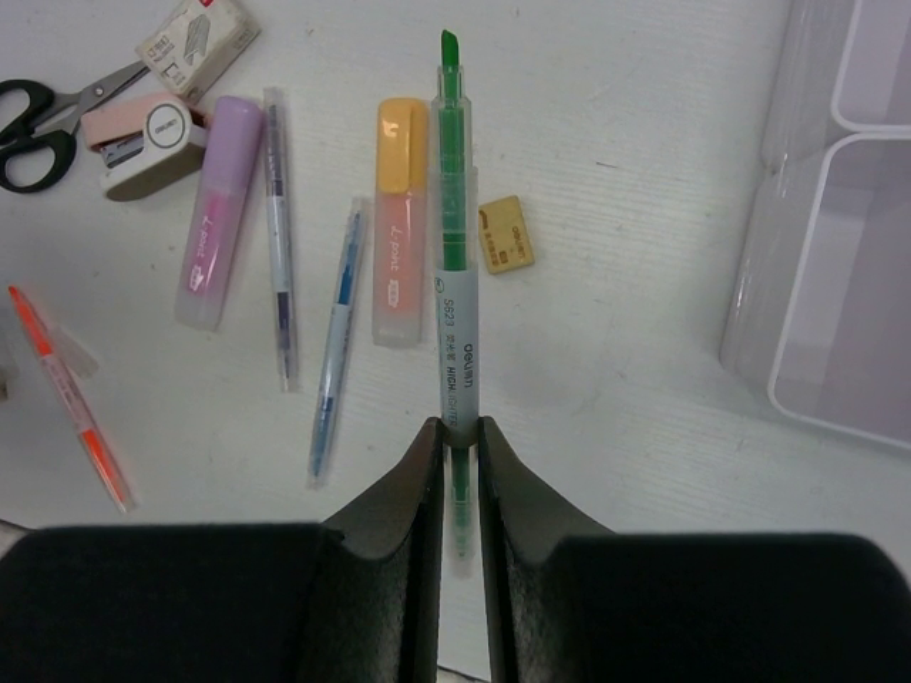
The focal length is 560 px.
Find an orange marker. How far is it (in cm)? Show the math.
Pixel: (90, 437)
Edge pixels: (13, 286), (127, 509)
Span in pixels = √((127 - 13)² + (509 - 286)²) = 250 px
Real span ≈ 14.3 cm
Depth = focal length · real span / span in pixels = 560 · 14.3 / 250 = 32.0 cm
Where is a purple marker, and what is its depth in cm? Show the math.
Pixel: (232, 148)
Edge pixels: (196, 326), (241, 100)
Span in pixels = √((241 - 196)² + (326 - 100)²) = 230 px
Real span ≈ 11.5 cm
Depth = focal length · real span / span in pixels = 560 · 11.5 / 230 = 28.0 cm
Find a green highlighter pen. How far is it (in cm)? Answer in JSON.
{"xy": [453, 174], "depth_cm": 11.1}
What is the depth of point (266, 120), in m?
0.277
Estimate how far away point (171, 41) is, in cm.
27.0
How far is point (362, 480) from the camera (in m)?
0.297
